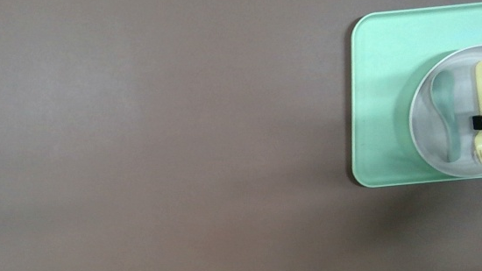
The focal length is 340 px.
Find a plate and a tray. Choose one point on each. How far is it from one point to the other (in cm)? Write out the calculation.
Plate: pixel (429, 120), depth ≈ 52.4 cm
Tray: pixel (386, 85), depth ≈ 52.4 cm
Difference across the image ≈ 8.8 cm
Depth difference = 52.4 − 52.4 = 0.0 cm
Total distance = √(difference across the image² + depth difference²) = √(8.8² + 0.0²) = 8.8 cm
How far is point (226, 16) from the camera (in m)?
0.506
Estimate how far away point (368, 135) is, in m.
0.537
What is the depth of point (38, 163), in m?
0.548
